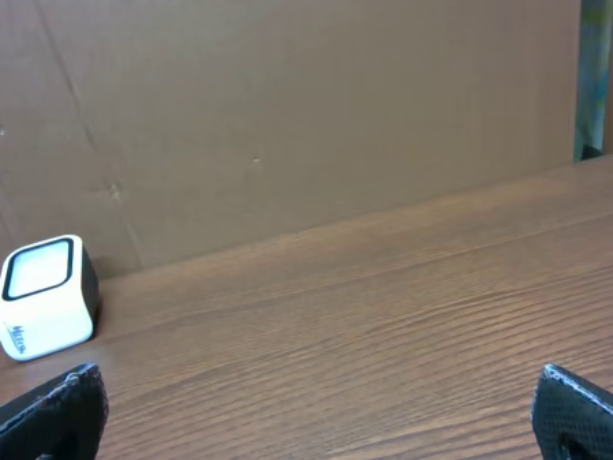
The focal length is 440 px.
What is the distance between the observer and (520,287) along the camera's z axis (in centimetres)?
41.4

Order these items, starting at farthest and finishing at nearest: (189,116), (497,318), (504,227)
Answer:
1. (189,116)
2. (504,227)
3. (497,318)

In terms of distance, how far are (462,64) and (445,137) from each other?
98mm

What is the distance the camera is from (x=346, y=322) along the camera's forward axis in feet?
1.395

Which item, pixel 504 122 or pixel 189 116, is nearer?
pixel 189 116

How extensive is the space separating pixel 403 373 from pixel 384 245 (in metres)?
0.221

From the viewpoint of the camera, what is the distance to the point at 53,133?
1.835 ft

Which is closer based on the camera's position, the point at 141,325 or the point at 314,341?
the point at 314,341

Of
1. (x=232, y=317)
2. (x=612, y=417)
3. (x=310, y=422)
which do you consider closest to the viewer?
(x=612, y=417)

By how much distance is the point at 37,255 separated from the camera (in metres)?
0.529

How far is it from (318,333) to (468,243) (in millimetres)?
211

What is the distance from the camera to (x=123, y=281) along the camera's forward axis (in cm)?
61.5

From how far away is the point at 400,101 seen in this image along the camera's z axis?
59.5 cm

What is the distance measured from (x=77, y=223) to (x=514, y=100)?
0.630 meters

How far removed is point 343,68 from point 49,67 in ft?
1.168

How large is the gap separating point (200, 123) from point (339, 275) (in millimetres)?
267

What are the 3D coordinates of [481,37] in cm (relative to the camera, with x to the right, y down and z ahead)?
(23.1, -25.5, 57.5)

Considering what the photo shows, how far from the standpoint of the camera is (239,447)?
0.321 m

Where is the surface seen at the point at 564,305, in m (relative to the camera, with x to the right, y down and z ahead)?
(0.224, 0.065, 0.377)

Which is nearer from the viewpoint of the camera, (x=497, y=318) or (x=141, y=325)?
(x=497, y=318)

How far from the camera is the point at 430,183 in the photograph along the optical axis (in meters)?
0.648

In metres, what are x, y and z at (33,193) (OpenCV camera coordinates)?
(-0.358, -0.048, 0.585)

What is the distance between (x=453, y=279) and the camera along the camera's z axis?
44.9 cm
